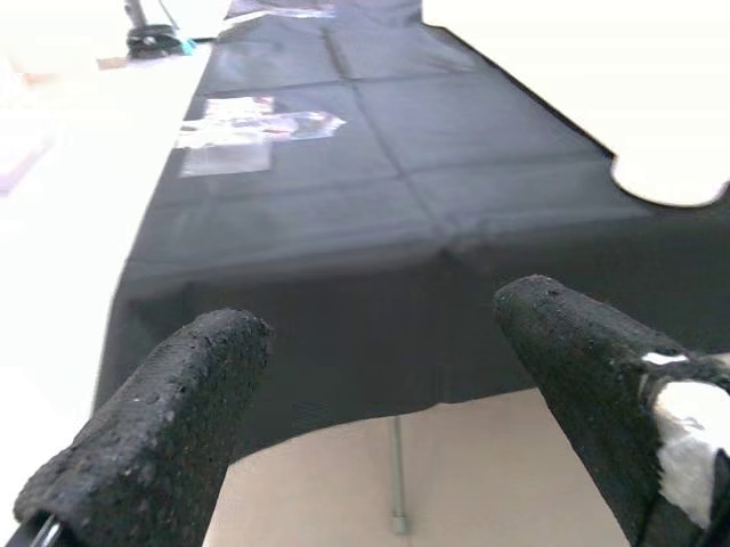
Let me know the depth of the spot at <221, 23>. ~0.66 metres
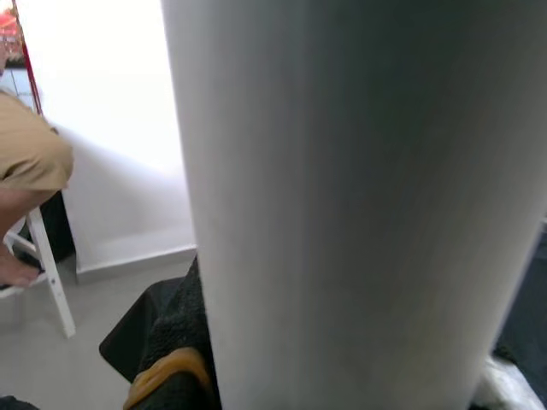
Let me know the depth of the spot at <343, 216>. ~0.05 metres
